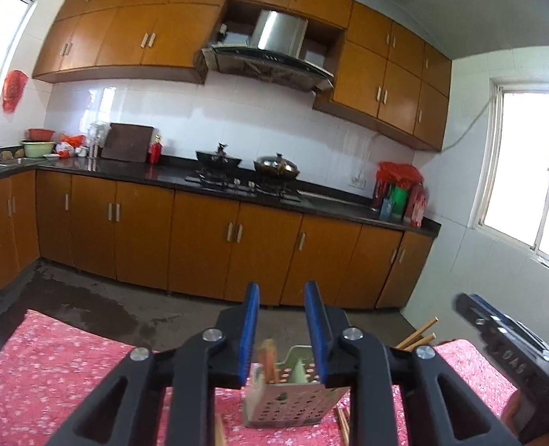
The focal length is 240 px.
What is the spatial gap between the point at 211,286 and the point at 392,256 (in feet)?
4.24

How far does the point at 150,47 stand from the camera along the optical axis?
114.0cm

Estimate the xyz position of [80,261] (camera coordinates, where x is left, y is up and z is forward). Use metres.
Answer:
(1.347, -0.252, 1.270)

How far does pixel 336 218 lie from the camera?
1.48 metres

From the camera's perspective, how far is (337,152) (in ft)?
6.35

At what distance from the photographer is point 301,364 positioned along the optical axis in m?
0.29

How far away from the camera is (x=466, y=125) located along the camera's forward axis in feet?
4.56

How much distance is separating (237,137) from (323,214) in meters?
0.90

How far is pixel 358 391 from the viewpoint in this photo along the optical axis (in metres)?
0.05

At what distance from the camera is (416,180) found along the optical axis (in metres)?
1.83

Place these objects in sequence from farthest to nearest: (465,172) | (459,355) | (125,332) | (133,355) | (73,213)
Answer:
(465,172) > (73,213) > (125,332) > (459,355) > (133,355)

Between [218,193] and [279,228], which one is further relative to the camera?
[279,228]

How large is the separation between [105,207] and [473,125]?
2680 millimetres

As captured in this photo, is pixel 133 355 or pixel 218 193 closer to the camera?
pixel 133 355

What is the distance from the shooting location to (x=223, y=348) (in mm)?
76

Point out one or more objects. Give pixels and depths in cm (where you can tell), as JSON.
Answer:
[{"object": "perforated metal utensil holder", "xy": [291, 401], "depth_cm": 24.9}, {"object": "red floral tablecloth", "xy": [66, 387]}, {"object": "stove", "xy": [236, 185], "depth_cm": 146.3}]

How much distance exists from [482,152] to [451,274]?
96.2 cm

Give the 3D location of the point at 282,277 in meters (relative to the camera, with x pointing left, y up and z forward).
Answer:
(-0.053, -0.352, 1.540)
